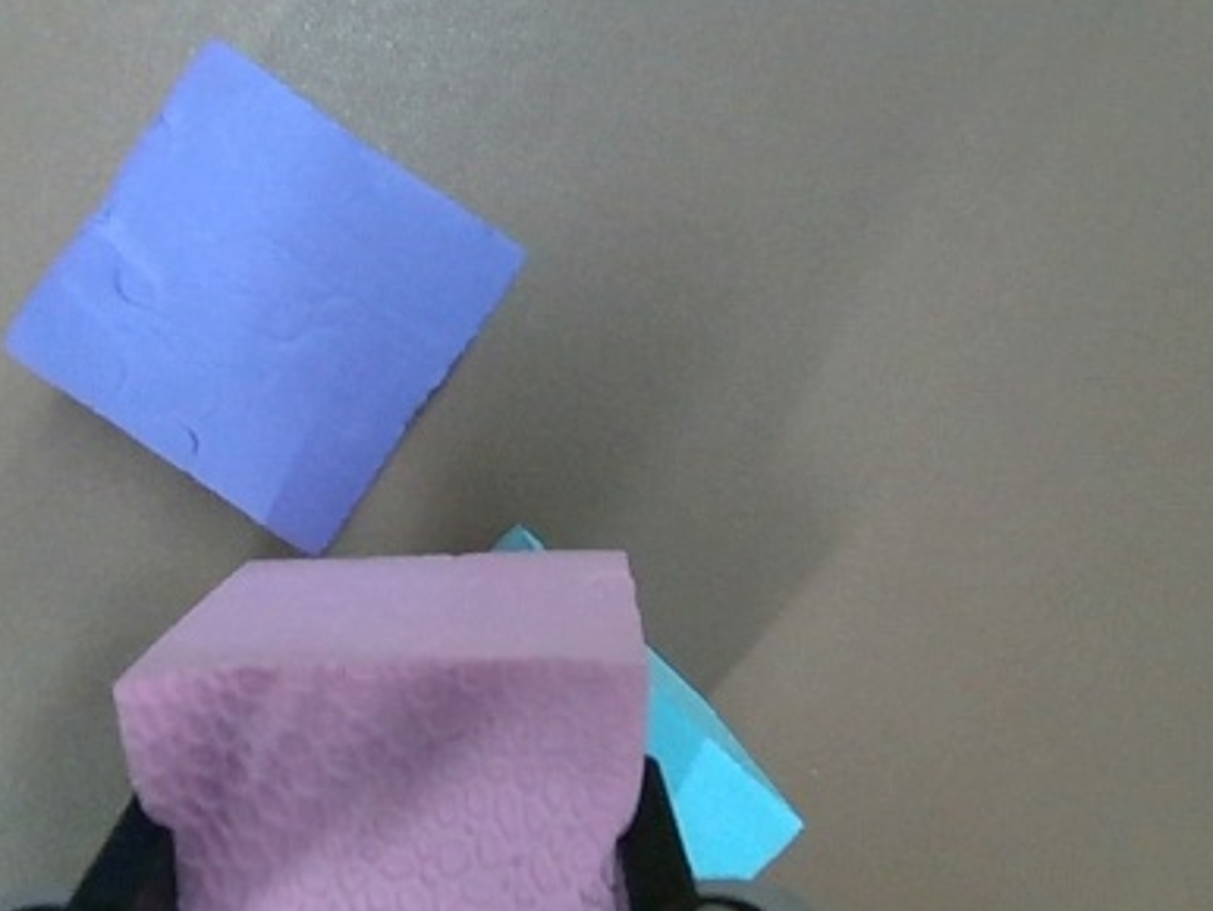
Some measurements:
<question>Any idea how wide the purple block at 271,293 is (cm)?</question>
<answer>5.7 cm, roughly.</answer>
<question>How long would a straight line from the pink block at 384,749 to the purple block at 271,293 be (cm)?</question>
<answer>It comes to 7.8 cm.</answer>
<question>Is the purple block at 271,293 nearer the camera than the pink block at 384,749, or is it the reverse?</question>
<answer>The closer one is the pink block.</answer>
